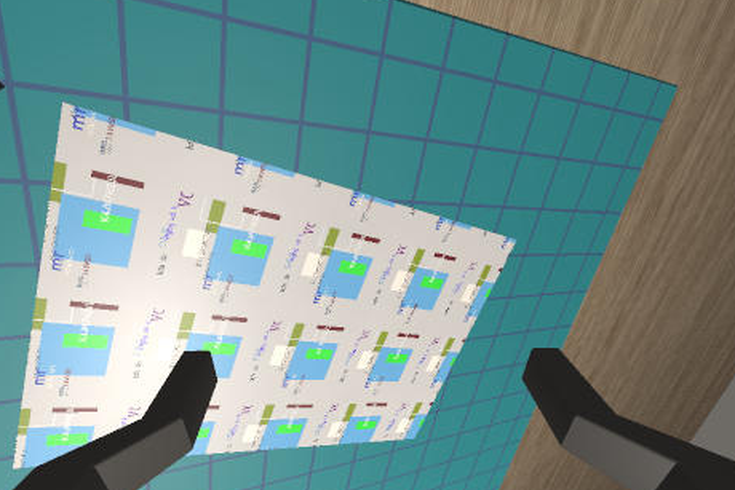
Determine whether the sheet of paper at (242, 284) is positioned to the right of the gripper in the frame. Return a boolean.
false
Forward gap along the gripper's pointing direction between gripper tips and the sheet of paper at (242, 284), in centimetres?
9.0 cm forward.
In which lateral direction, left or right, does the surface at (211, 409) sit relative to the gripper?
Pretty sure it's left.
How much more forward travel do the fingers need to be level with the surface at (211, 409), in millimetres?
72 mm in the pointing direction.
